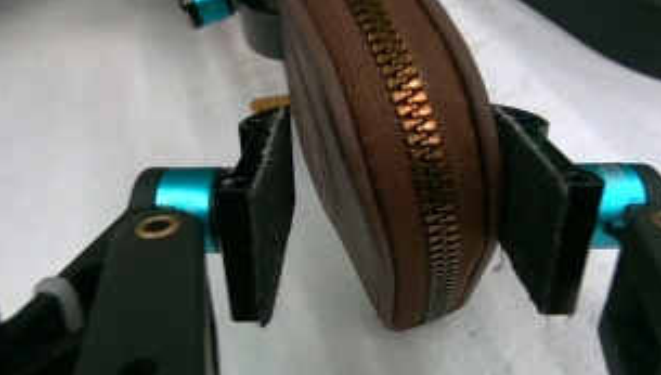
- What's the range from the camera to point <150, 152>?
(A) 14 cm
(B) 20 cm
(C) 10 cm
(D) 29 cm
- B
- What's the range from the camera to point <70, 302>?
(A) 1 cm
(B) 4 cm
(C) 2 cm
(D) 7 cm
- D
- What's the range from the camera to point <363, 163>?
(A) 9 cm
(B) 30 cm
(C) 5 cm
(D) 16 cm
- A
